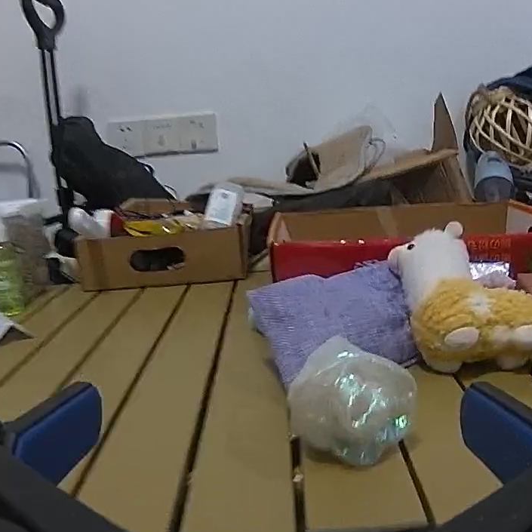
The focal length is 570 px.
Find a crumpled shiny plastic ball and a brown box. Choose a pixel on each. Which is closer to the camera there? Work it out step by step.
Crumpled shiny plastic ball: at (354, 402), depth ≈ 26.0 cm
Brown box: at (165, 255), depth ≈ 69.5 cm
Compare the depths: 26.0 < 69.5
Closer: crumpled shiny plastic ball
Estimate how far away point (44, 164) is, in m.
1.264
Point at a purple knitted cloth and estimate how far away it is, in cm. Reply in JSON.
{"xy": [331, 312], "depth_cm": 38.6}
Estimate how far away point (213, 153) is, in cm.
127.6
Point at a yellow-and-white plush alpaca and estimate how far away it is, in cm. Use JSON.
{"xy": [467, 308], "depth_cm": 36.8}
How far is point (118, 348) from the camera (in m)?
0.489
